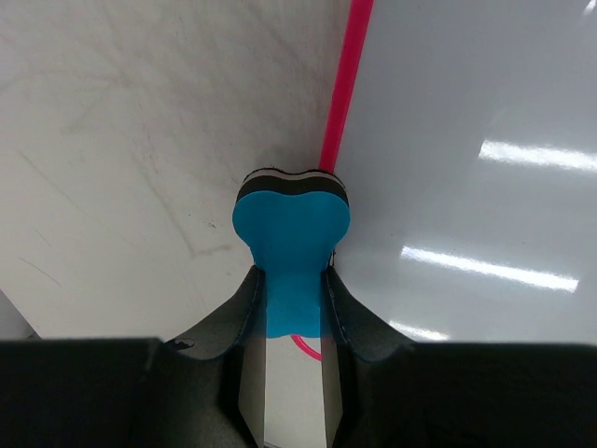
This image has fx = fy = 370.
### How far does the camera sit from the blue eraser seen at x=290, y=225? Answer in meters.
roughly 0.127m

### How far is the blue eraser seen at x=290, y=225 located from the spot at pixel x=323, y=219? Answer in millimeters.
roughly 11mm

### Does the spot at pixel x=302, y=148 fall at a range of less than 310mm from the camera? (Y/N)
Y

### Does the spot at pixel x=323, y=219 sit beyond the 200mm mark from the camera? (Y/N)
N

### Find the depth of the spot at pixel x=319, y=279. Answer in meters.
roughly 0.139m

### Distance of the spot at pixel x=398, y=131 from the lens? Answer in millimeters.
roughly 117mm

